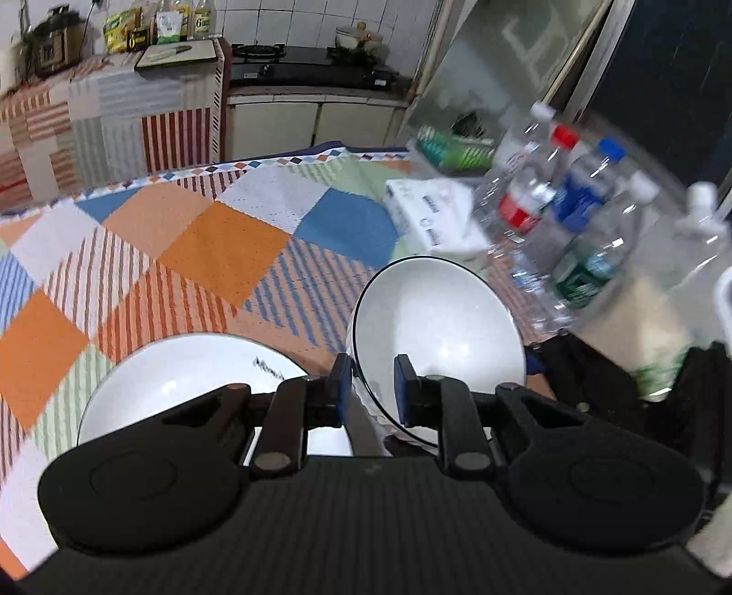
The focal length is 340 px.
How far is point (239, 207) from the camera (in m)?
0.418
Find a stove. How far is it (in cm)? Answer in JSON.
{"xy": [293, 64], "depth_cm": 106.3}
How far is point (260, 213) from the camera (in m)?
0.421
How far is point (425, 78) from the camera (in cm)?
104.7
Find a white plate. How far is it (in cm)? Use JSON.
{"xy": [183, 380], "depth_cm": 23.3}
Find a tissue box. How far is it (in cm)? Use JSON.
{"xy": [435, 220], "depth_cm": 40.2}
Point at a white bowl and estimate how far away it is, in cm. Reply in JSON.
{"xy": [439, 321], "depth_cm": 21.3}
